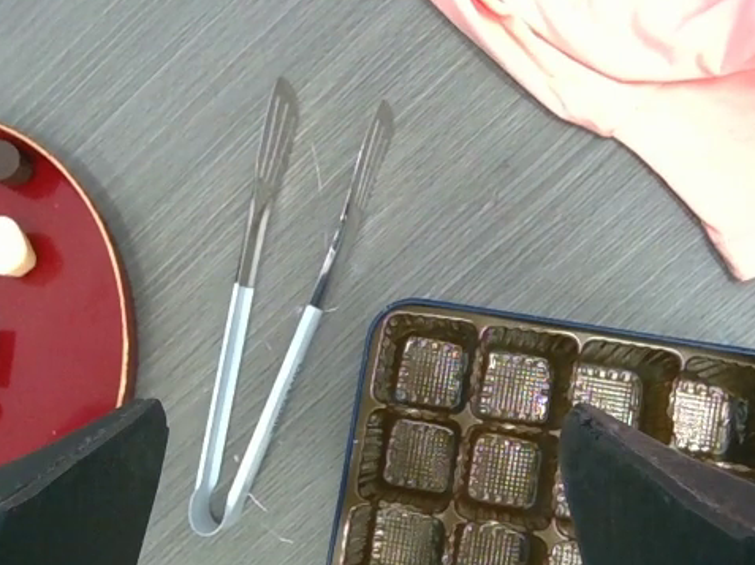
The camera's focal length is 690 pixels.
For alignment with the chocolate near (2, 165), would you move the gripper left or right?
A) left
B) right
A) left

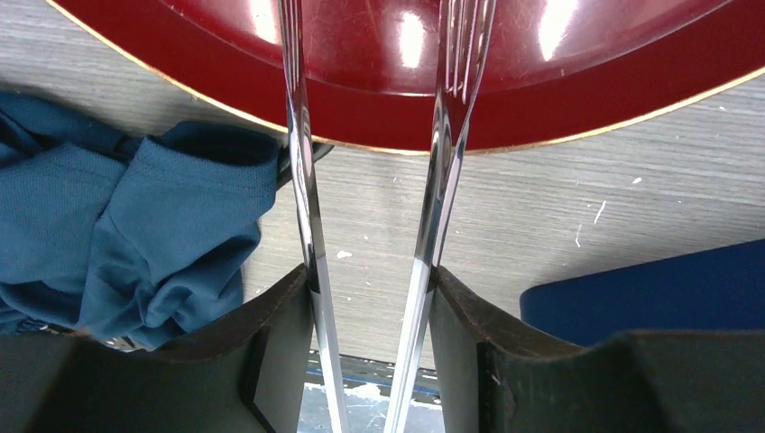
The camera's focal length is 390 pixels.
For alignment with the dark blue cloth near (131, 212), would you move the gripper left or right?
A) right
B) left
B) left

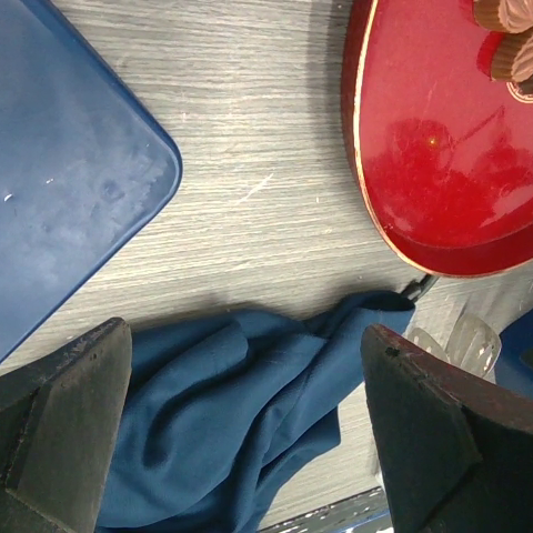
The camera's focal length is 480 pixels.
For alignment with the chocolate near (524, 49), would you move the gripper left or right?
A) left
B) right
B) right

